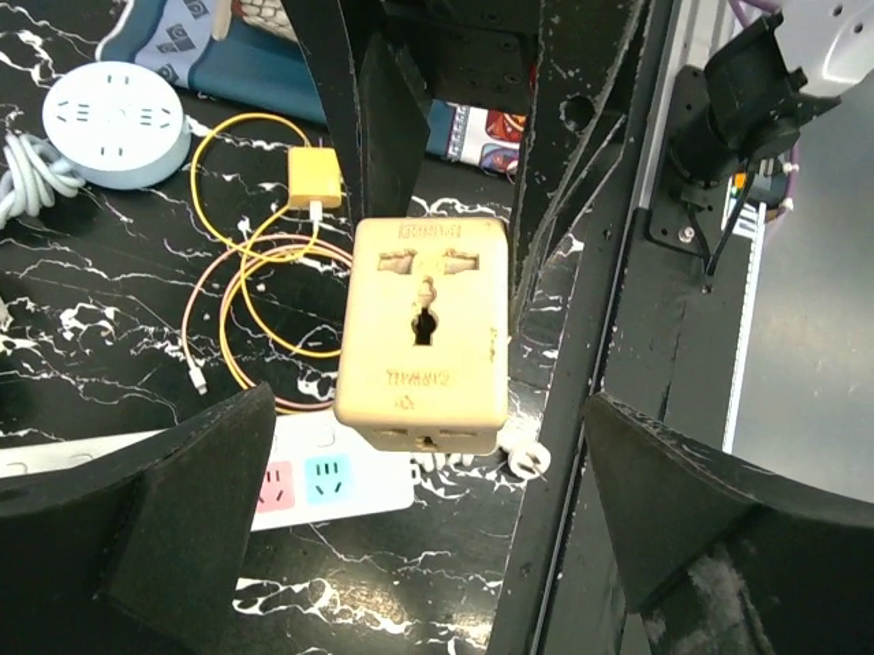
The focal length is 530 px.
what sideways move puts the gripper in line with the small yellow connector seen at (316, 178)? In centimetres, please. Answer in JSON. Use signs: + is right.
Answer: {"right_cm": -10.1}
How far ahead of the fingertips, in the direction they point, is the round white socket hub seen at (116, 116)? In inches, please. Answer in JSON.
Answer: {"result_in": 12.5}
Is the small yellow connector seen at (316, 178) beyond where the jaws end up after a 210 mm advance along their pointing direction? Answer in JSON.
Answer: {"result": true}
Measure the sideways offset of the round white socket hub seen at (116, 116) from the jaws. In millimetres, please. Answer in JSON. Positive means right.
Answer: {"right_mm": -256}
